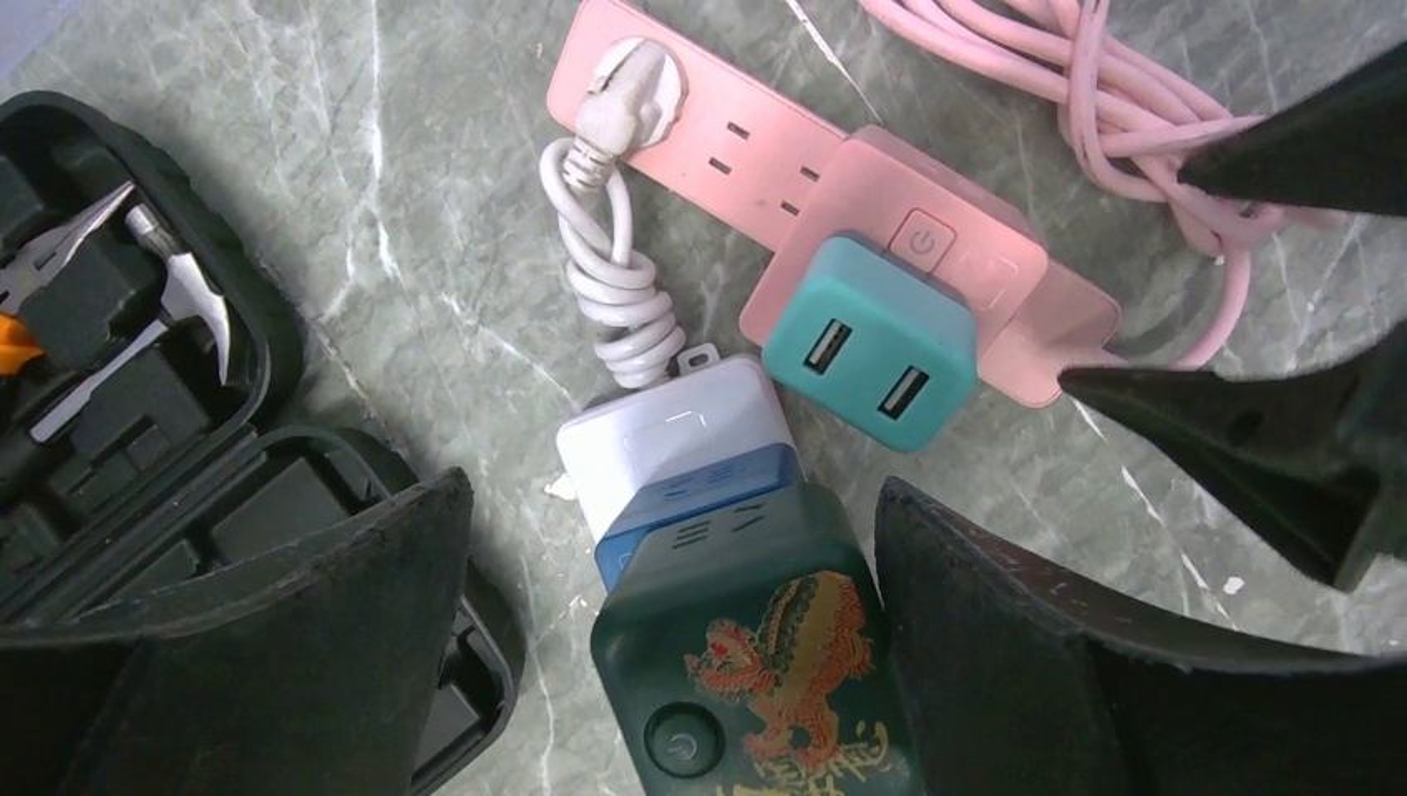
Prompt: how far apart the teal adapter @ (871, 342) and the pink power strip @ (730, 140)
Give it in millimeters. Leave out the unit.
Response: 120

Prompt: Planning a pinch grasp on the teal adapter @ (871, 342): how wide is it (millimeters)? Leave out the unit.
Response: 40

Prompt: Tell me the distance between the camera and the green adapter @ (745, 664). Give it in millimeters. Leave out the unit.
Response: 132

